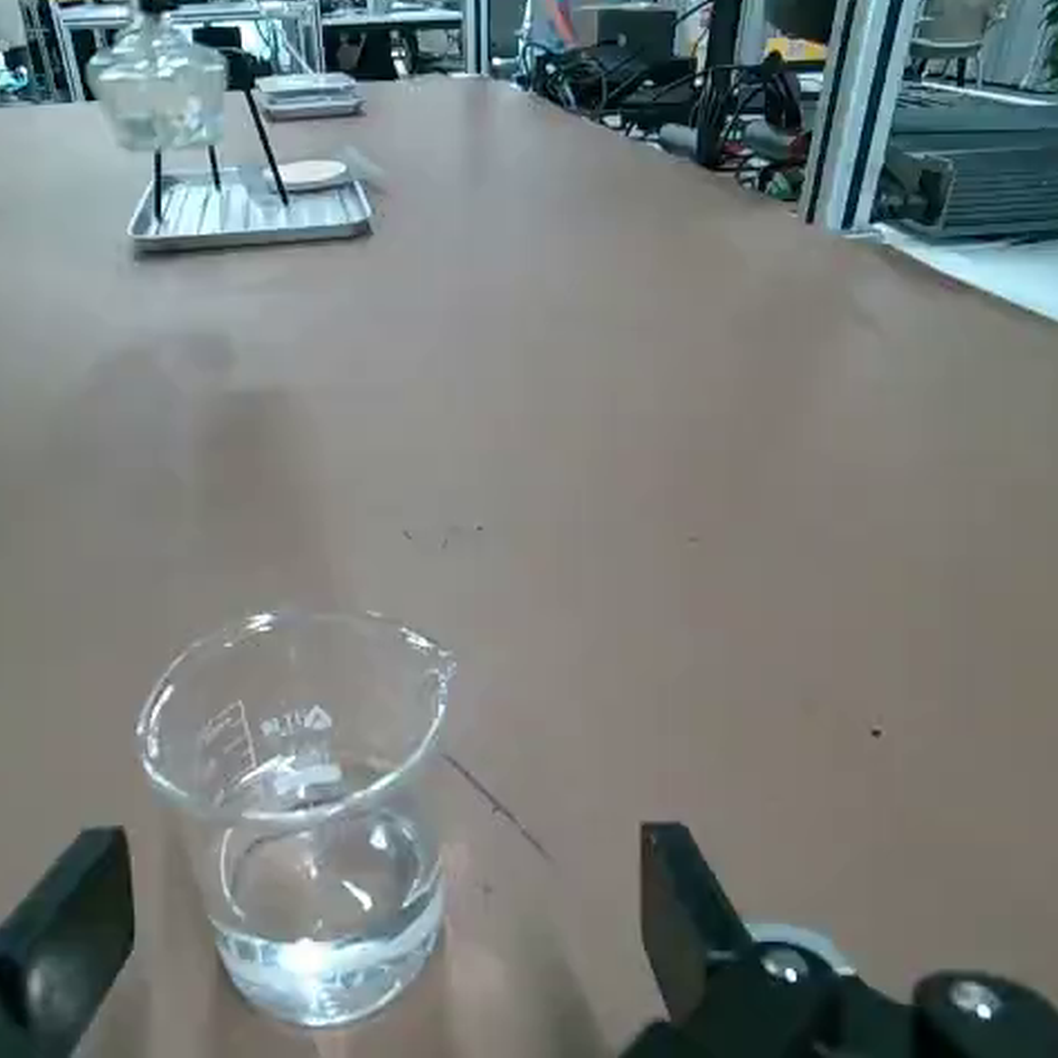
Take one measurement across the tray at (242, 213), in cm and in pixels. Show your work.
Actual size ≈ 20.4 cm
Edges: (134, 214), (366, 199)
Apparent size = sqrt((366 - 134)^2 + (214 - 199)^2) = 232 px
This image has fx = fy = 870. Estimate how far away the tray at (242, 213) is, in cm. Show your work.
Depth = focal length * actual size / apparent size = 870 * 20.4 / 232 = 76.5 cm
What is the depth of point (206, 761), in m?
0.189
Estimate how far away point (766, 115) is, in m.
0.960
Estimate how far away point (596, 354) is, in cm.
48.6
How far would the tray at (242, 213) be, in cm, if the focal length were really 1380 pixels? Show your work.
Depth = focal length * actual size / apparent size = 1380 * 20.4 / 232 = 121.3 cm
